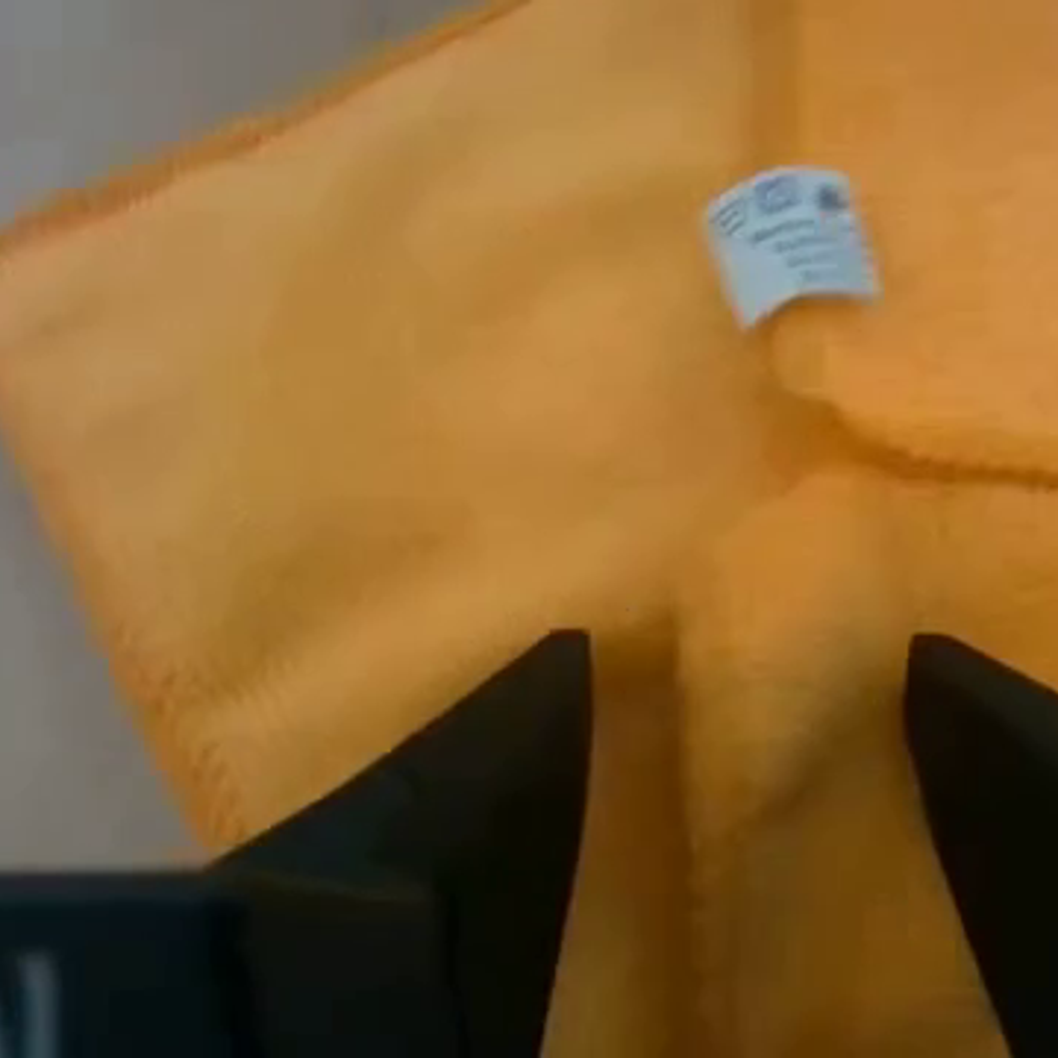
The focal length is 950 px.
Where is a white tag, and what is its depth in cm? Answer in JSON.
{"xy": [789, 242], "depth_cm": 13.2}
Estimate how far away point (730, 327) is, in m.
0.131
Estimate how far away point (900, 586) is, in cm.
10.9
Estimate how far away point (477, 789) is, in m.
0.068
